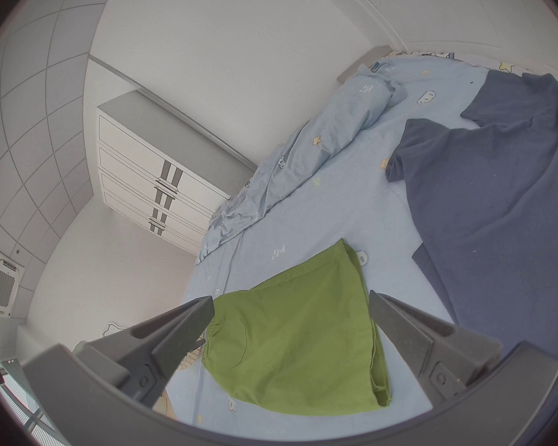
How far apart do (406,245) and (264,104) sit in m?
1.504

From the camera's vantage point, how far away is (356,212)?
30.2cm

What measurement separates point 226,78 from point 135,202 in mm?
1725

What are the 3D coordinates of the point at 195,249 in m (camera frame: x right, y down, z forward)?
(-1.228, 0.392, 2.334)

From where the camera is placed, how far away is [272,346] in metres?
0.243

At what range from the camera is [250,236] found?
680 mm

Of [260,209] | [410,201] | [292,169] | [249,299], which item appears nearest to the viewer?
[410,201]

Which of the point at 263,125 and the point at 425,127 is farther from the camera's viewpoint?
the point at 263,125

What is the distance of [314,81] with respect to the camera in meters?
1.029

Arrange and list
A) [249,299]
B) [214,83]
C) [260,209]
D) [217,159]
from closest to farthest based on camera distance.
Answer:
[249,299] → [260,209] → [214,83] → [217,159]

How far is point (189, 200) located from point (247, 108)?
3.336 ft

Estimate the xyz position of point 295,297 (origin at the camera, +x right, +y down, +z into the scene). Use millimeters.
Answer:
(30, 140, 299)

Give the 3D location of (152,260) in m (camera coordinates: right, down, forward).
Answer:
(-2.044, 0.619, 2.320)

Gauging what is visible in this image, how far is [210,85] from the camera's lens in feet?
3.695

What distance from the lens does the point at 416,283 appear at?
0.165 m

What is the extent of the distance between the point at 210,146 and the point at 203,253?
3.431ft

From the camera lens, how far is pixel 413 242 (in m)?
0.190

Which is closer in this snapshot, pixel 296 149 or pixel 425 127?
pixel 425 127

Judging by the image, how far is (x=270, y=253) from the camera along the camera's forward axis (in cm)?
48.4

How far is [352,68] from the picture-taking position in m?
0.801

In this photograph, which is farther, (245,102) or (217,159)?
(217,159)

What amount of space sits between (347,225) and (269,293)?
0.215 meters

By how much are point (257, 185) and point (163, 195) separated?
51.95 inches
